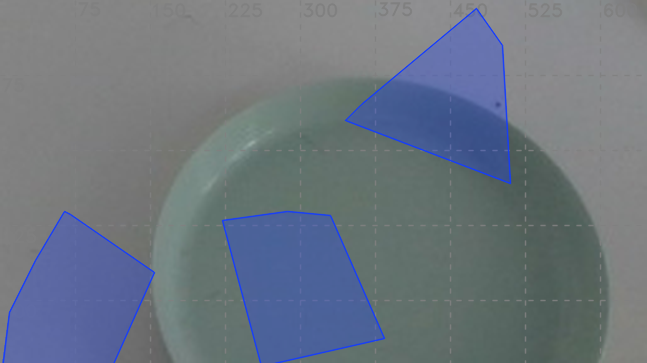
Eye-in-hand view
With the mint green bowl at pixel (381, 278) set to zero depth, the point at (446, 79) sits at 7.8cm.
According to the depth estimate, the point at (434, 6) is 61.7cm from the camera.
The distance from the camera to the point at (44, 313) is 48.2cm.
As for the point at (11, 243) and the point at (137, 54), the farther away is the point at (137, 54).
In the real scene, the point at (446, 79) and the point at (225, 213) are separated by 14.4cm, point to point.
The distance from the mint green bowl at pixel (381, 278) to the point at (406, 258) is 1.6cm.
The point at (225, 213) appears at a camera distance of 52.0cm.
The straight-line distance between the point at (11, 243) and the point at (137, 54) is 13.0cm.
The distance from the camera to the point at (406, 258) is 51.9cm.
